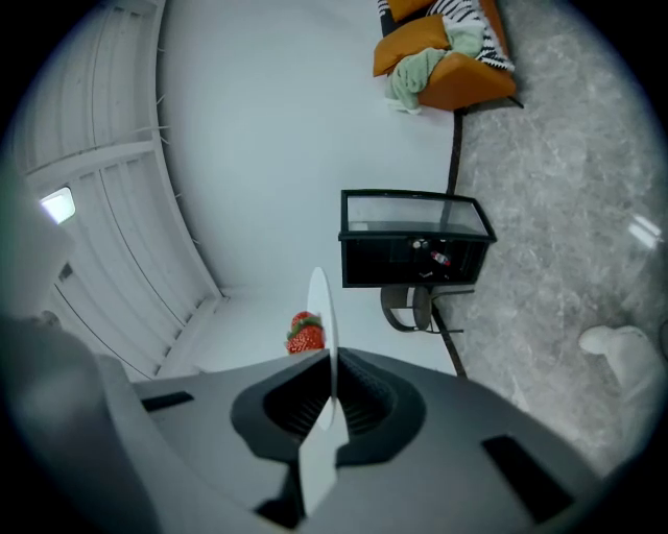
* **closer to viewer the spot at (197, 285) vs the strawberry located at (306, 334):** strawberry located at (306, 334)
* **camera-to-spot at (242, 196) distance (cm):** 125
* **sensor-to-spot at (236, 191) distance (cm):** 122
